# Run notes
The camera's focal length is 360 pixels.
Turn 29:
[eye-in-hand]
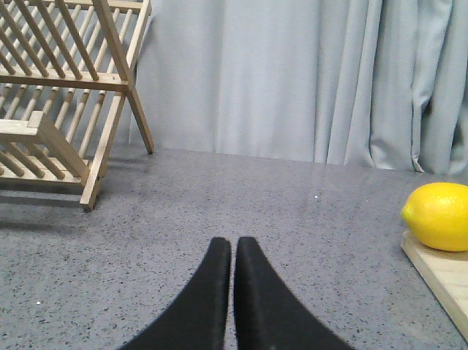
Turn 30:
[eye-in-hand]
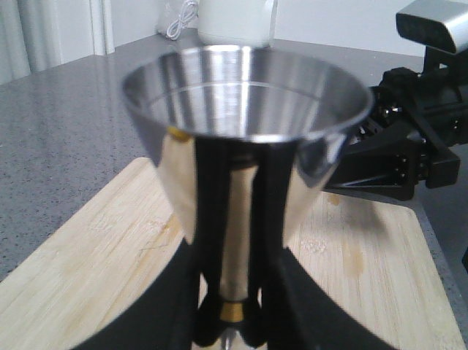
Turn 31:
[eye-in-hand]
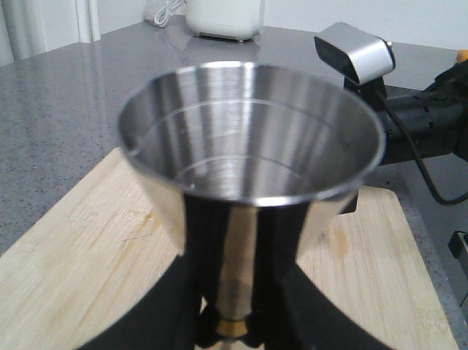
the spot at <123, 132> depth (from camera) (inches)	3
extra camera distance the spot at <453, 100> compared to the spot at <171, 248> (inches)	2
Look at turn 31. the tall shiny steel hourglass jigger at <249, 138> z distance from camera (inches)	4
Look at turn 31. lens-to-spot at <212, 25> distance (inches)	37
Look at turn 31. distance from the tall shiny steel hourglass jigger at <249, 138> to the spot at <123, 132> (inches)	2
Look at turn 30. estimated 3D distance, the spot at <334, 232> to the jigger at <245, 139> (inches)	10
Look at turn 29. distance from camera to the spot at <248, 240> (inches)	4
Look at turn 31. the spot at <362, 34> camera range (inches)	10
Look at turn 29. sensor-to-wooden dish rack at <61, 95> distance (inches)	21
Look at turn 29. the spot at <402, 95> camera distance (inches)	26
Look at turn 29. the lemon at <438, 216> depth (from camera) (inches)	12
